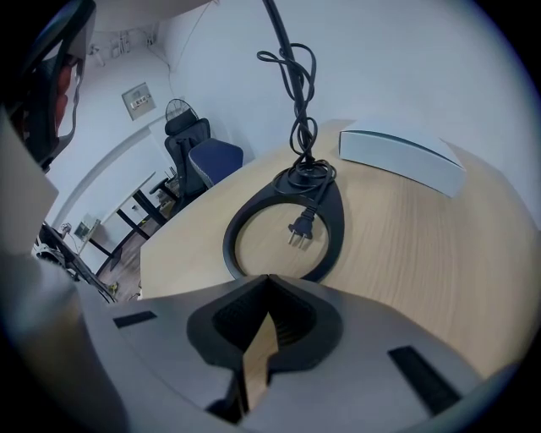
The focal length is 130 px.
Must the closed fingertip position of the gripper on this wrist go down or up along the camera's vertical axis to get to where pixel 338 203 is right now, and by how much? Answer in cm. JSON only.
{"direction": "up", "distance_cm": 6.5}

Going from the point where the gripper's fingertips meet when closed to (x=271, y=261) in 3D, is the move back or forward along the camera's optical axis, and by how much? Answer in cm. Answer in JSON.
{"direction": "forward", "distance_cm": 2.6}

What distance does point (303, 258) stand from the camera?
0.12 m

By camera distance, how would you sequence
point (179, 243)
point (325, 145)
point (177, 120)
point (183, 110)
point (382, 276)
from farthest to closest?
point (183, 110) → point (177, 120) → point (325, 145) → point (179, 243) → point (382, 276)

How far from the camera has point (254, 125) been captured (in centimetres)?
105.2

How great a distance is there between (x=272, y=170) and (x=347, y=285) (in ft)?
0.84

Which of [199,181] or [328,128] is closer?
[328,128]

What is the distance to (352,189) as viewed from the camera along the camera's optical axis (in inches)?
6.89

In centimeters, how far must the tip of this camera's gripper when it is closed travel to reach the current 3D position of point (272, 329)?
5.2

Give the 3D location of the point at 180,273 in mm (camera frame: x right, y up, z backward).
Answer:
(-130, -86, -149)

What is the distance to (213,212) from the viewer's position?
0.749 ft

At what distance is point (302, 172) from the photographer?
0.18 meters

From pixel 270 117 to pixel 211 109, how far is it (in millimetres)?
1011

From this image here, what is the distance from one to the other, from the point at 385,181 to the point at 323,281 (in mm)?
193

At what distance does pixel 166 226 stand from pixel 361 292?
1.172ft

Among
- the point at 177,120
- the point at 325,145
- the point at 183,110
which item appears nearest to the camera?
the point at 325,145

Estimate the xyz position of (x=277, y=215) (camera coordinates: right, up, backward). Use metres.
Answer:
(0.008, -0.003, -0.177)

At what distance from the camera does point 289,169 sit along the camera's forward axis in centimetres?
20.1

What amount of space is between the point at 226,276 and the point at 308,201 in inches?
5.38

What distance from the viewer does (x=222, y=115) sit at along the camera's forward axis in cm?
121.5

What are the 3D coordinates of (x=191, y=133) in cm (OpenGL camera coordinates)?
(-72.3, 71.9, -92.7)

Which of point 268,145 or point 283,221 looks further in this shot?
point 268,145

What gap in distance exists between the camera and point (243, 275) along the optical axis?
124mm

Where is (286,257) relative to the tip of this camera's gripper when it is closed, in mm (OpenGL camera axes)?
(23, 5, -25)

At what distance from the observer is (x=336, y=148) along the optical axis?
290 millimetres

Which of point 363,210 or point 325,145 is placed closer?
point 363,210

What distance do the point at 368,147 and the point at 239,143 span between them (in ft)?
4.95
